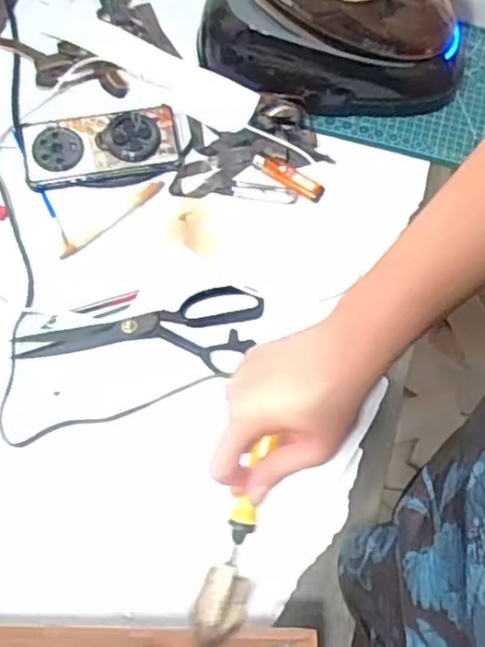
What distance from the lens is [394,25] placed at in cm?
75.4

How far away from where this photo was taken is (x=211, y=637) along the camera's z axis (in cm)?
42.0

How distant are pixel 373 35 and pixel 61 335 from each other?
47.9 centimetres

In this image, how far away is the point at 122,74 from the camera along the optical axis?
836 millimetres

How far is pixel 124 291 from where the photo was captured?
69.2cm

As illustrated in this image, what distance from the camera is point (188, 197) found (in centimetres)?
74.7

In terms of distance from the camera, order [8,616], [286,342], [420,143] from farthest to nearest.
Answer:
[420,143], [8,616], [286,342]

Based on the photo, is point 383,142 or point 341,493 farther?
point 383,142

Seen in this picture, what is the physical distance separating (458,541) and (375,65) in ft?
1.981

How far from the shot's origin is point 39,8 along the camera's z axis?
2.919 feet

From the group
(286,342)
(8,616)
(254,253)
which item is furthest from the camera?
(254,253)

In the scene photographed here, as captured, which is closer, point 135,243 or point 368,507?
point 368,507

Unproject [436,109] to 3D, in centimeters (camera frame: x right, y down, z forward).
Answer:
(23.7, -25.9, 80.6)

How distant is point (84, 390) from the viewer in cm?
65.4

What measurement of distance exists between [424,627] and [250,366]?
179 mm

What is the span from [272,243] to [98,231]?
191 mm

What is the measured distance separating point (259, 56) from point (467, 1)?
278 millimetres

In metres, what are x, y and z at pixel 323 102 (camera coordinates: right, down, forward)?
(0.098, -0.263, 0.800)

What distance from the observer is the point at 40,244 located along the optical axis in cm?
72.1

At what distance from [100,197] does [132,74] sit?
0.189m

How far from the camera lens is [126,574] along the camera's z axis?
581 millimetres

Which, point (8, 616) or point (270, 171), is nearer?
point (8, 616)

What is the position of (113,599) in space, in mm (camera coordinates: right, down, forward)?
(-114, 246, 573)
